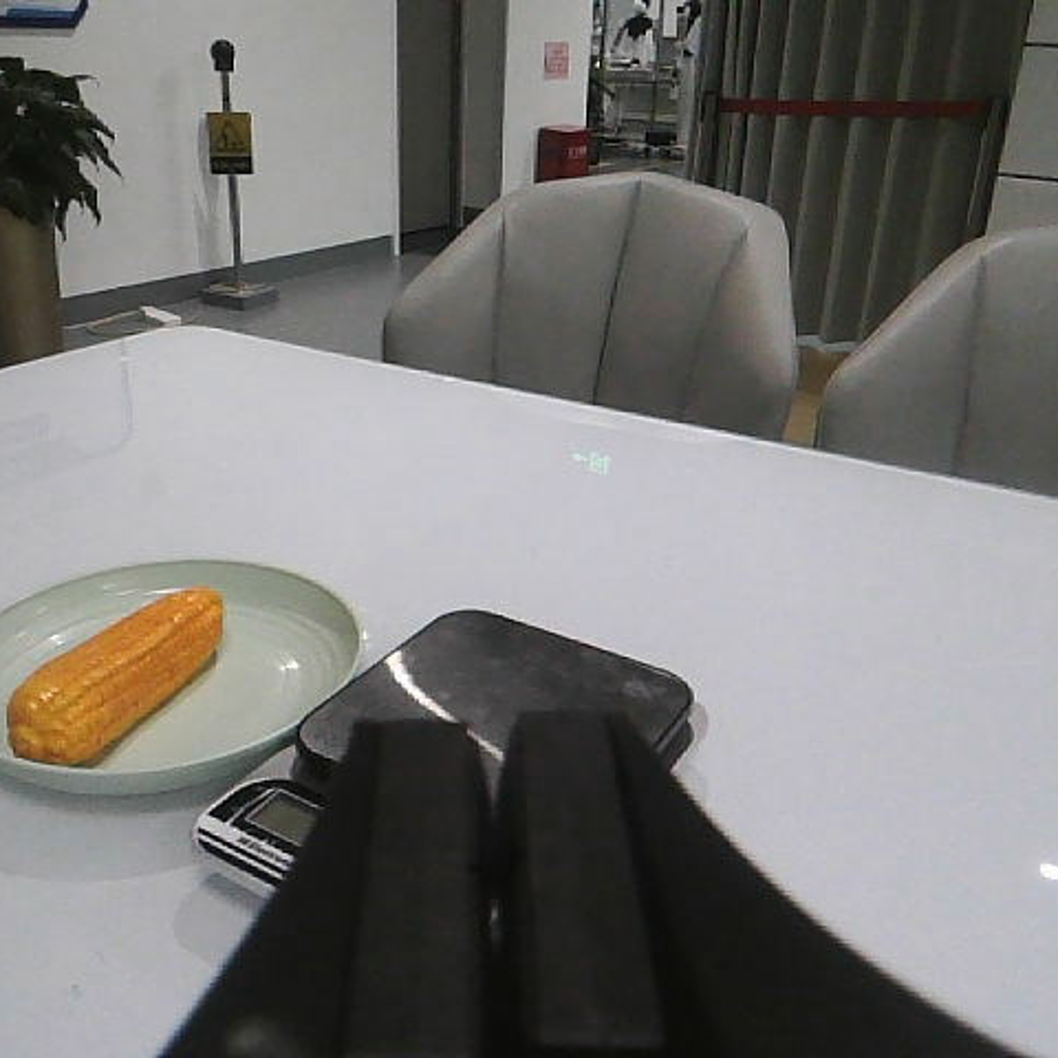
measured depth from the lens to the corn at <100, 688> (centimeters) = 48.0
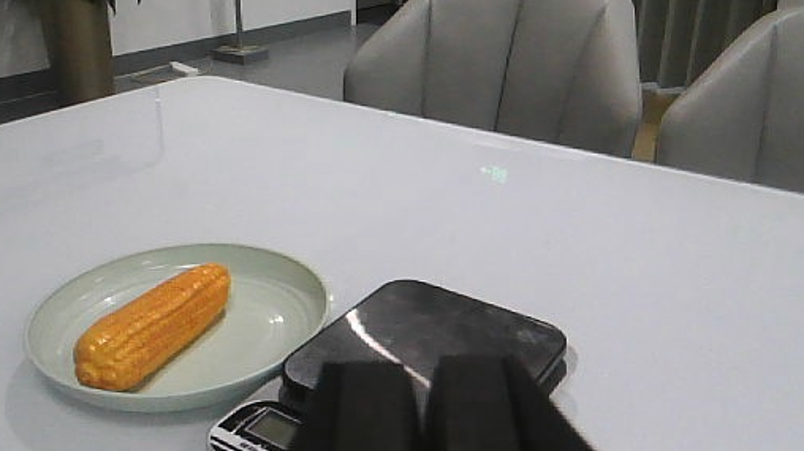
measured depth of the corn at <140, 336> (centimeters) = 48.0
